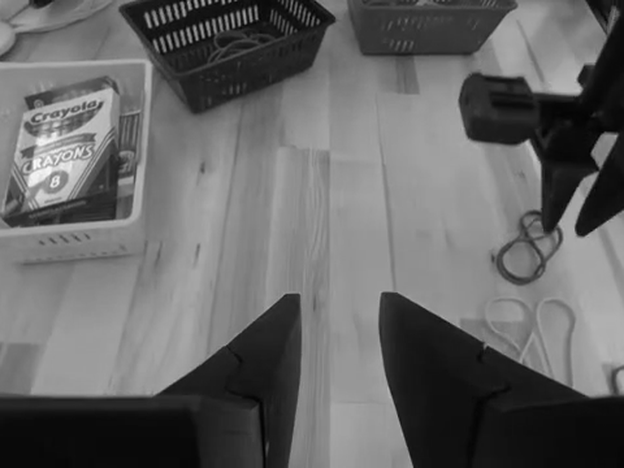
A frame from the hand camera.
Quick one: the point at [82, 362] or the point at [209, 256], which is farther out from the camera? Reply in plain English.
The point at [209, 256] is the more distant one.
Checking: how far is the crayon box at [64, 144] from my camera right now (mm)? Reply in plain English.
Maybe 284 millimeters.
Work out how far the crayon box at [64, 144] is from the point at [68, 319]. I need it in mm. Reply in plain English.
Around 118 millimeters, point to point.
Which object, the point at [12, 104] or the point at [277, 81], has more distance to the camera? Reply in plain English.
The point at [277, 81] is more distant.
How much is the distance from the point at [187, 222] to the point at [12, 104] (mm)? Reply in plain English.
approx 156 millimeters
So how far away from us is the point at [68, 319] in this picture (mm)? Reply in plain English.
Roughly 264 millimeters from the viewpoint.
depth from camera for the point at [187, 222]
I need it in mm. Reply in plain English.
The camera is 310 millimeters from the point at [187, 222].
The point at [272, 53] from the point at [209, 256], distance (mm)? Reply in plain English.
Estimated: 187 millimeters.
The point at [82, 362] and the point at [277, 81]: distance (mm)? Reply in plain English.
Roughly 286 millimeters.
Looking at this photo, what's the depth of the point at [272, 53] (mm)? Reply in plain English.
Its depth is about 363 millimeters.
